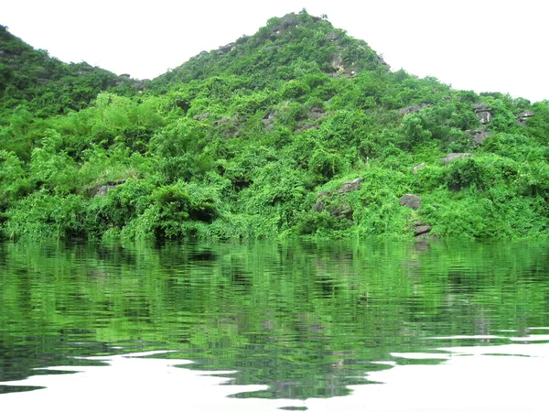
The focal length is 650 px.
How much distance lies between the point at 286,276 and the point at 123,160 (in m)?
32.7

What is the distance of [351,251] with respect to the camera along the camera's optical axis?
22.0m

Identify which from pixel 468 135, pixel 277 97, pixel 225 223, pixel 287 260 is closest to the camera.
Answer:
pixel 287 260

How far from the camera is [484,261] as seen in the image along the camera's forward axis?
651 inches

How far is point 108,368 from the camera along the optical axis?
15.9 feet

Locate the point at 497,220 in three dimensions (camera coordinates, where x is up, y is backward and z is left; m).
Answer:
(-0.74, -33.62, -11.60)

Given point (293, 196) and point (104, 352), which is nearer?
point (104, 352)

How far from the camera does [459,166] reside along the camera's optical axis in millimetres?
34875

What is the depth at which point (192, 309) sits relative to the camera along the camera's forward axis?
8.07 meters

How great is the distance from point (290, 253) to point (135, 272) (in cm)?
823

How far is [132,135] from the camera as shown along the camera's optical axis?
48062mm

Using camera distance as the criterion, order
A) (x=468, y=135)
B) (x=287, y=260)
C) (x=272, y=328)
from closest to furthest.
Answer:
(x=272, y=328)
(x=287, y=260)
(x=468, y=135)

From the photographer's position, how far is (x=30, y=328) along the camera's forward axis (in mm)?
6613

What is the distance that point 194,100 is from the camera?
63.5 m

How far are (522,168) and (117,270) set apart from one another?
27.4m

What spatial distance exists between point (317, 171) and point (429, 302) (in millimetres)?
32057

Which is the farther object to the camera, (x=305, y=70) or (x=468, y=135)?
(x=305, y=70)

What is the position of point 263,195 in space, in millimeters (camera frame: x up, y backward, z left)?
(621, -38125, 621)

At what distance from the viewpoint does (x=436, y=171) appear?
36000mm

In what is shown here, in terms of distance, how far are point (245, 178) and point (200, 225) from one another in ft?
26.6

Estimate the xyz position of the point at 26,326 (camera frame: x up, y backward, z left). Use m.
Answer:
(-1.25, -6.73, 2.59)

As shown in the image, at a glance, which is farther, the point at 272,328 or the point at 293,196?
the point at 293,196

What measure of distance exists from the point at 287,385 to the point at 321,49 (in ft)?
223
